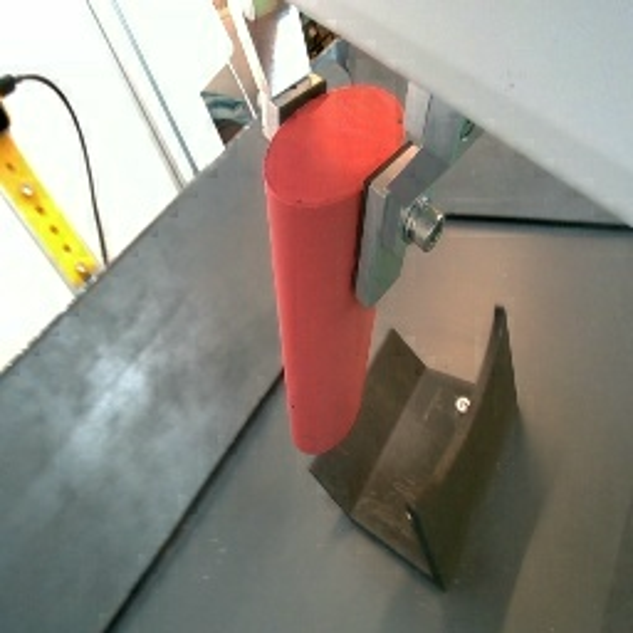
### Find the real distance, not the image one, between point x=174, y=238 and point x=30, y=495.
~9.3 in

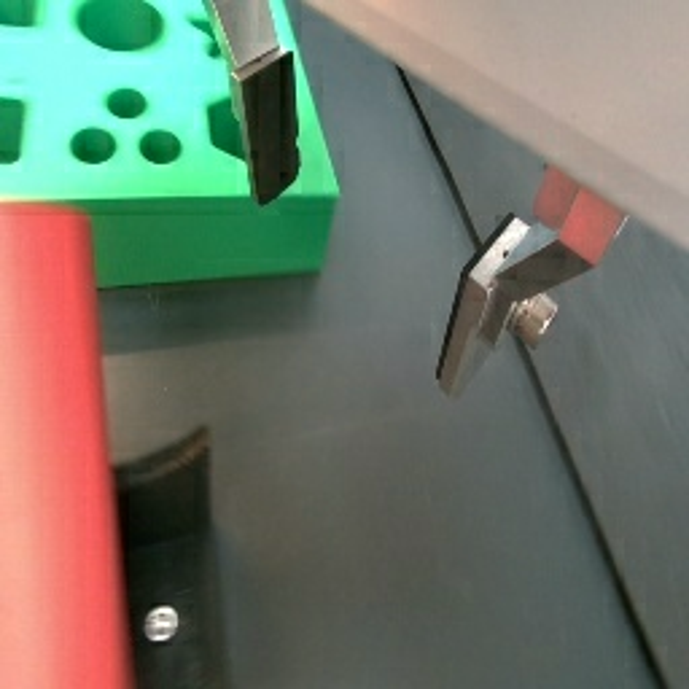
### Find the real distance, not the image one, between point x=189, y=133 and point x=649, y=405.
~11.1 in

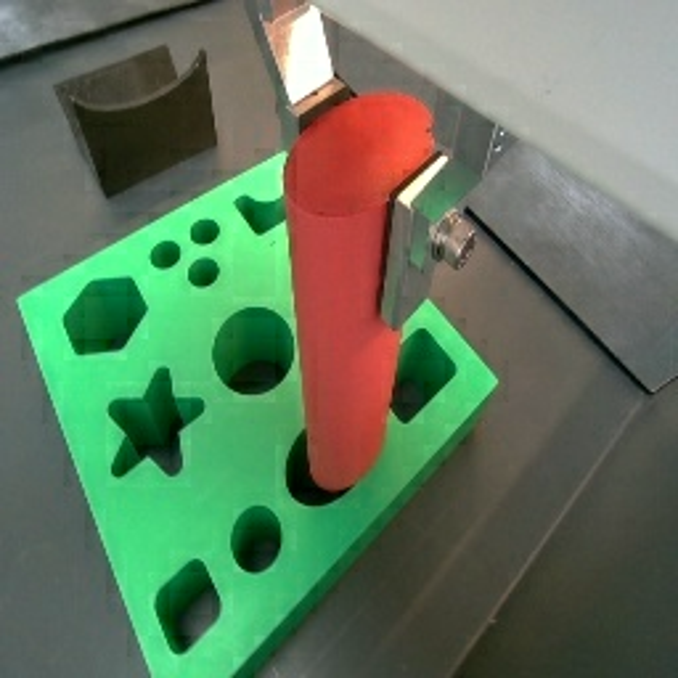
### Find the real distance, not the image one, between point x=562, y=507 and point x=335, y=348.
~8.7 in

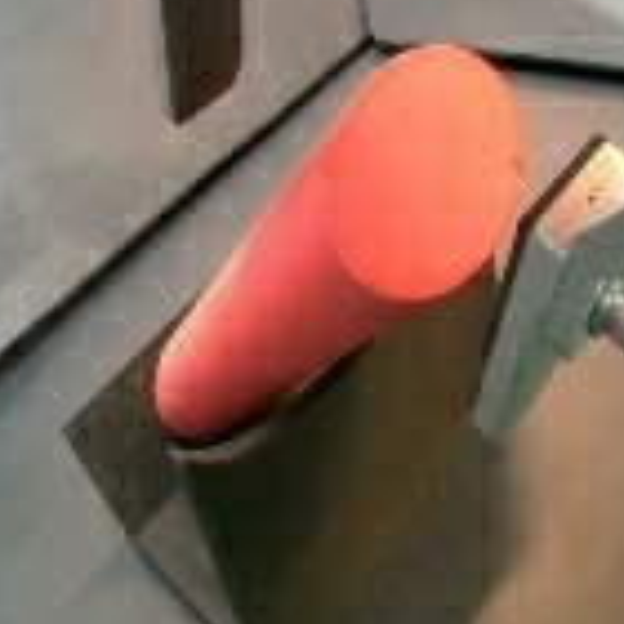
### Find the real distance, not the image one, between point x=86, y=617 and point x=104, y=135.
~9.2 in

